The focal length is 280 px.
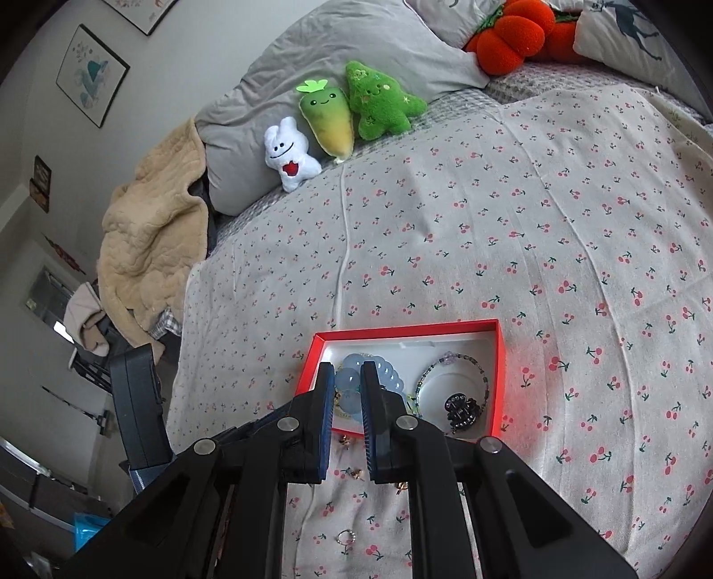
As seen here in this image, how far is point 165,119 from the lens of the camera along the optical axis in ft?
2.886

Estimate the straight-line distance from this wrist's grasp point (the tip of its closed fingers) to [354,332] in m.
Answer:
0.126

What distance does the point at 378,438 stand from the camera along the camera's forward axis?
0.243 ft

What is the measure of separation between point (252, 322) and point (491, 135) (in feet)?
1.637

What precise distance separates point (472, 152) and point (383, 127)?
0.900 feet

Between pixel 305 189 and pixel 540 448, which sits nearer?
pixel 540 448

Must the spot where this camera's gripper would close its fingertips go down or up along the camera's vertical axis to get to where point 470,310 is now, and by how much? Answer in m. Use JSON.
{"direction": "up", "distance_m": 0.027}

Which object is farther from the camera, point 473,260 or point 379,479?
point 473,260

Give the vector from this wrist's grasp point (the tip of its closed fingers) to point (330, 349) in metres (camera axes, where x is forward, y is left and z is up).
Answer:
(0.150, 0.020, -0.013)

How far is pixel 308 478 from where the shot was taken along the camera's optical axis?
0.065m

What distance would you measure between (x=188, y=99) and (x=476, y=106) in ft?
3.906

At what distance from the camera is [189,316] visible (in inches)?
27.99

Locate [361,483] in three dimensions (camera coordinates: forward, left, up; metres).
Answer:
(0.216, -0.012, -0.171)

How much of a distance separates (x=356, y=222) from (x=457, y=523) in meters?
0.413

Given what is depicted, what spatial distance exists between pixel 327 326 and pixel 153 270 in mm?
1034

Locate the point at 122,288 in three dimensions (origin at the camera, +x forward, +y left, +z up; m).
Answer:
(0.967, 1.071, 0.059)

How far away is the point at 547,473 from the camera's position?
0.427ft

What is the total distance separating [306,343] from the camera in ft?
1.152

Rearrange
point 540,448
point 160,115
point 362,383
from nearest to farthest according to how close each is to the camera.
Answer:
point 362,383 < point 540,448 < point 160,115

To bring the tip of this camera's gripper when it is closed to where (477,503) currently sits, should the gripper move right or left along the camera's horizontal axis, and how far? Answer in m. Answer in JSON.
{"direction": "right", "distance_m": 0.033}

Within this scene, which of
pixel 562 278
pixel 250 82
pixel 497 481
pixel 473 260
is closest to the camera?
pixel 497 481

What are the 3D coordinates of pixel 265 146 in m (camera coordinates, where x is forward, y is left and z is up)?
(0.613, 0.219, 0.406)

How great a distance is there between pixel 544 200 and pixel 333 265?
1.014ft

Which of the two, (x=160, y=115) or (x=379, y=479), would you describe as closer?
(x=379, y=479)

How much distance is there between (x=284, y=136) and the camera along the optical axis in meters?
0.580

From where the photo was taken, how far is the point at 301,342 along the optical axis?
1.169ft

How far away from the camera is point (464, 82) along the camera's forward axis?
488 mm
